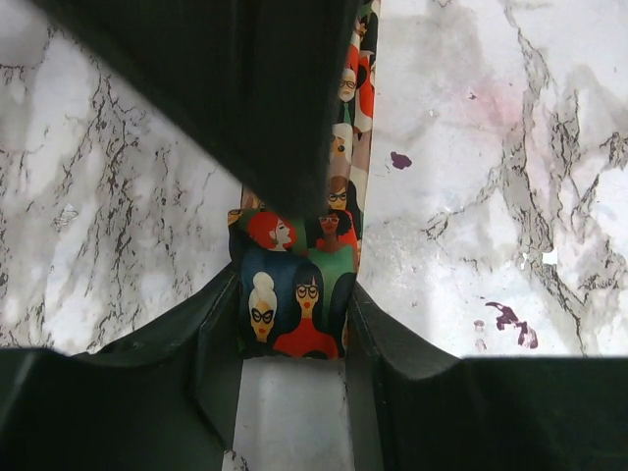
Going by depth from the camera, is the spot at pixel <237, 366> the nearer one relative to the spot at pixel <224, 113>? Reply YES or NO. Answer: NO.
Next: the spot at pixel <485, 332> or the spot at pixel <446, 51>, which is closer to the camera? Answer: The spot at pixel <485, 332> is closer.
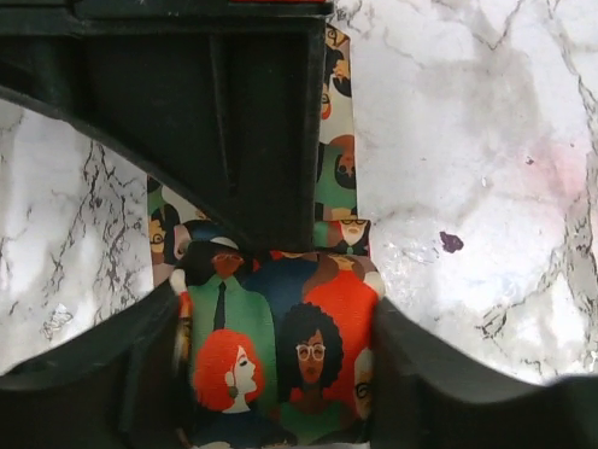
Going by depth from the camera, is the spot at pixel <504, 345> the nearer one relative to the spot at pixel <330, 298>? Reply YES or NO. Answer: NO.
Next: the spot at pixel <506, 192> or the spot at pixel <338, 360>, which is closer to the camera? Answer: The spot at pixel <338, 360> is closer.
